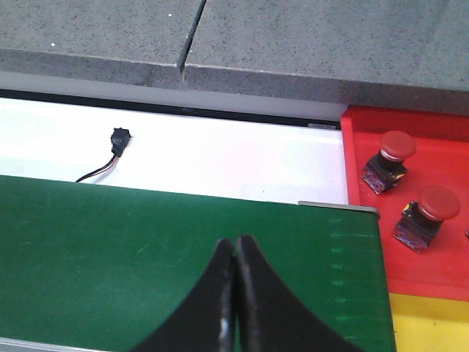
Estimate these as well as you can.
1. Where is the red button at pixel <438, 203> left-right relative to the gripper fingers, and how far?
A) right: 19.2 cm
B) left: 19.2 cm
A) right: 19.2 cm
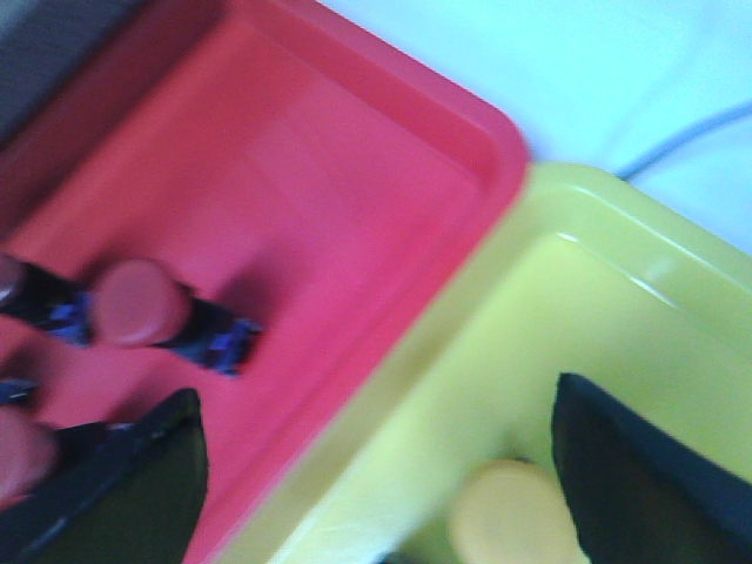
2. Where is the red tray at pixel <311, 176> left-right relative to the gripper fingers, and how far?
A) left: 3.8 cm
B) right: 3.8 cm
A) left: 3.8 cm
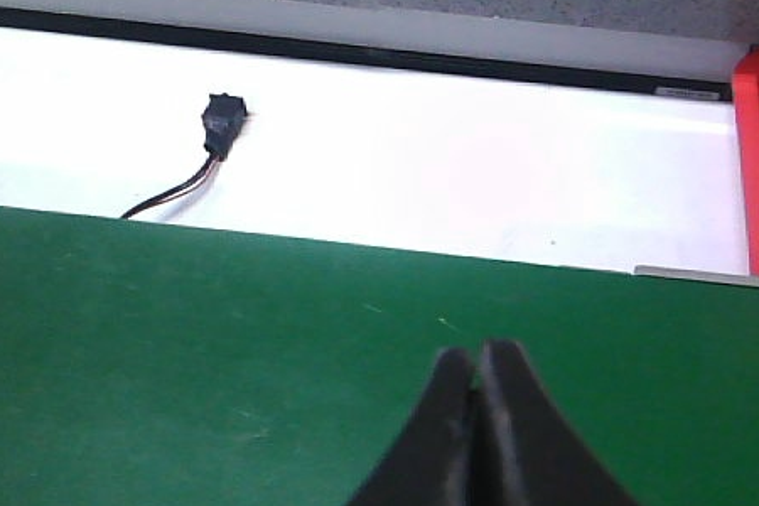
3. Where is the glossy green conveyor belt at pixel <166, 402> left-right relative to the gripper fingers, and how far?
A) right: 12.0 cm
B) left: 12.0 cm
B) left: 12.0 cm
